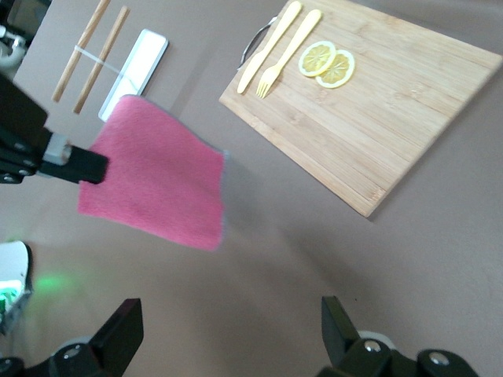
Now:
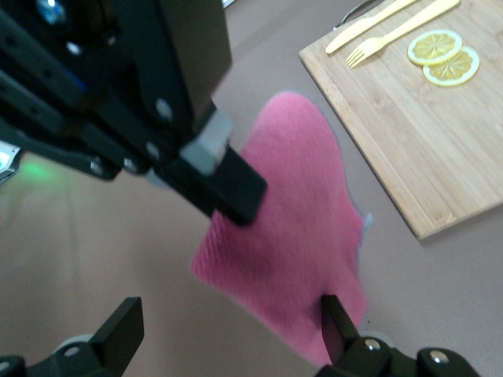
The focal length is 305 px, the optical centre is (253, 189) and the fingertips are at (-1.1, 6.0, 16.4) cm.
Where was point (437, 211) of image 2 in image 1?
[369, 191]
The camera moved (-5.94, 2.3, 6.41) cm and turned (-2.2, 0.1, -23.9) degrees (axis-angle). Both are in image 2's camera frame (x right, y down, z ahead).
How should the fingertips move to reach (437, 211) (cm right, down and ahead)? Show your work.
Same point in image 1: (369, 191)
Lens distortion: small
With the camera's turn undone = (369, 191) rotated by (2.2, -0.1, 23.9) degrees = (360, 226)
Parallax in x = 360 - 437 = -77 px
Pixels from centre = 360 - 253 = 107 px
Depth = (focal length × move right - pixels from centre × move ahead) / parallax = (305 × (-5.94) - 107 × 6.41) / (-77) = (-1811.7 - 685.87) / (-77) = -2497.57 / (-77) = 32.4 cm
Right of the camera ≈ 19.7 cm
Down from the camera ≈ 2.4 cm
From the fingertips = (right, down, depth) - fingertips = (19.7, 2.4, 32.4) - (-1.1, 6.0, 16.4) = (20.8, -3.6, 16.0) cm
Would the fingertips close on that exact spot? no
